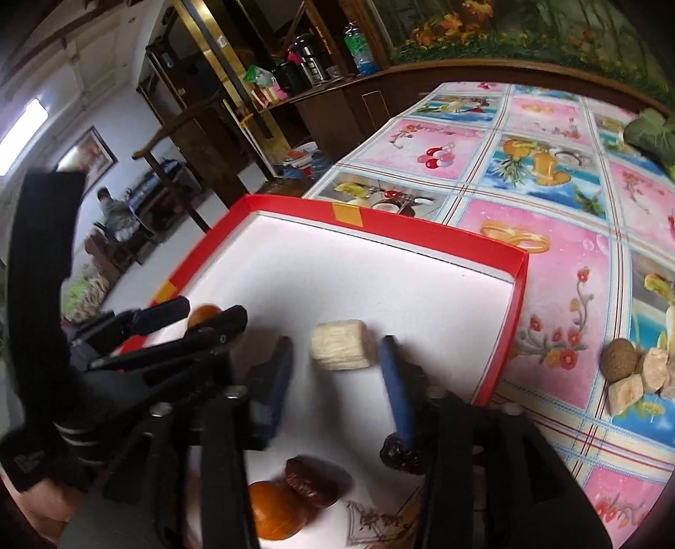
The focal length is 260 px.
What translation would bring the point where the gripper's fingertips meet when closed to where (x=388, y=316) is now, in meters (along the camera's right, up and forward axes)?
(0.029, 0.015, 0.013)

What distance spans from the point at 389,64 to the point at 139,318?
140.6 cm

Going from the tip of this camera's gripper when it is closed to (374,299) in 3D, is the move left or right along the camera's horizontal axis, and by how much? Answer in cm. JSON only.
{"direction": "right", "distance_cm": 2.2}

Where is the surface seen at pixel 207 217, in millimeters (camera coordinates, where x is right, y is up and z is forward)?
(-1499, 714, 2741)

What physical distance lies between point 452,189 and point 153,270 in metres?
3.262

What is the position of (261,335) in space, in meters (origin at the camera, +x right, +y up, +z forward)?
(-0.049, -0.038, 0.166)

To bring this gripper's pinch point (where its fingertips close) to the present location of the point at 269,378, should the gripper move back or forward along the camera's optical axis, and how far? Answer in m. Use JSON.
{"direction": "back", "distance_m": 0.041}

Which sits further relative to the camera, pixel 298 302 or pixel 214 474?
pixel 298 302

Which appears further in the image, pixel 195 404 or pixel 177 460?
pixel 195 404

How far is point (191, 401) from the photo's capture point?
0.259 ft

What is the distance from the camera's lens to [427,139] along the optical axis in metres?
0.264

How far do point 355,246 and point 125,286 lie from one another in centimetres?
387.5

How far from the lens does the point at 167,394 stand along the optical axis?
0.071 m

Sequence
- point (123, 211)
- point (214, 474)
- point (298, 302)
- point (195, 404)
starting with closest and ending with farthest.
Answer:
point (214, 474)
point (195, 404)
point (298, 302)
point (123, 211)

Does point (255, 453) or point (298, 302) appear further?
point (298, 302)

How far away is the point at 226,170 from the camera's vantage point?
0.931m

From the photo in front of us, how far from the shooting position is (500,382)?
101mm

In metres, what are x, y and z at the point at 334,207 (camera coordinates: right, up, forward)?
(0.000, 0.051, 0.184)

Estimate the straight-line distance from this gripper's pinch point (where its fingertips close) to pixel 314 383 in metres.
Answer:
0.024

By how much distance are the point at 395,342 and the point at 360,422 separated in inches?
1.71

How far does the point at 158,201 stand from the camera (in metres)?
3.024

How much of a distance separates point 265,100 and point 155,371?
6.397ft

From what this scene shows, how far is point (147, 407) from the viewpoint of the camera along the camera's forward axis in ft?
0.202

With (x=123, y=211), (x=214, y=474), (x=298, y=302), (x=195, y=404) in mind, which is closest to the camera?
(x=214, y=474)

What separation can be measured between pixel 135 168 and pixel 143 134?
0.655 metres

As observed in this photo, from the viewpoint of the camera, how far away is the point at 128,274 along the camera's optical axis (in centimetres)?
296.5

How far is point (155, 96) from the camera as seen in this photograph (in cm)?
279.0
